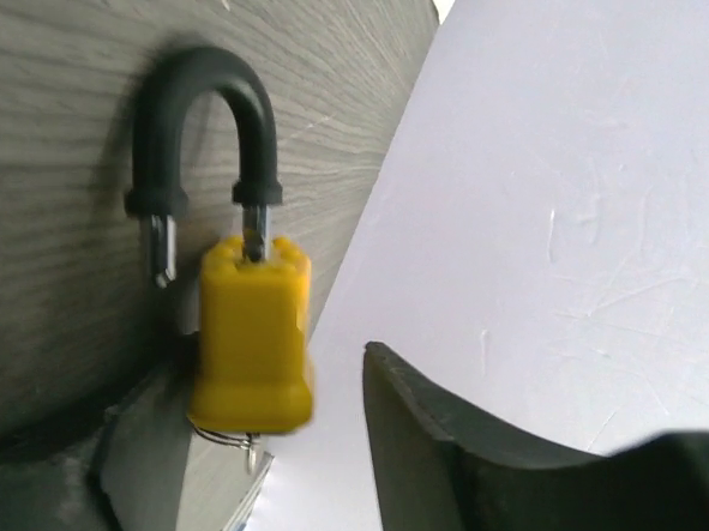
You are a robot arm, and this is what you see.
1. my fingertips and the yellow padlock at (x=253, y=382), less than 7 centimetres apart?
yes
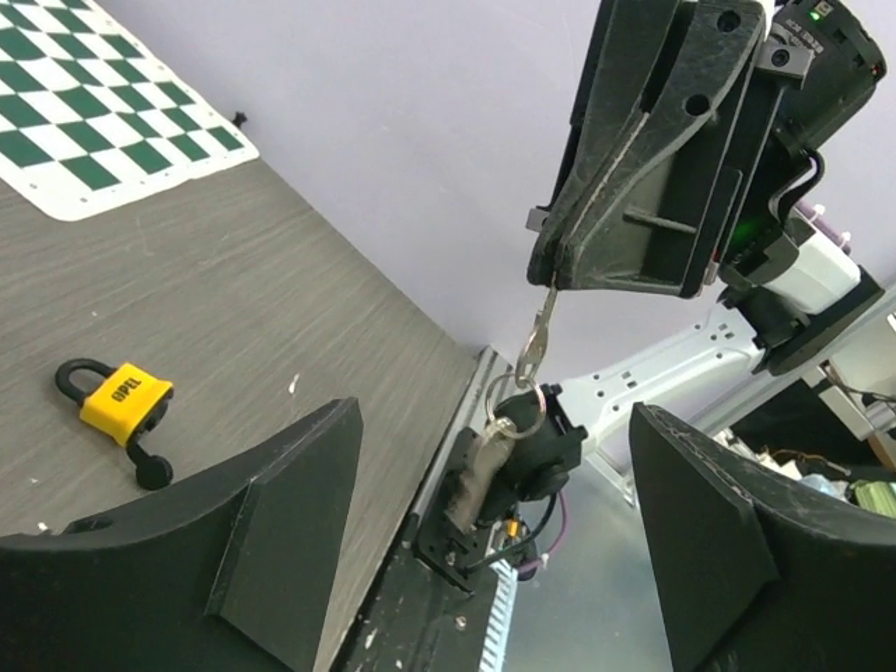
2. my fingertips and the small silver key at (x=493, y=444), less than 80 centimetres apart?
yes
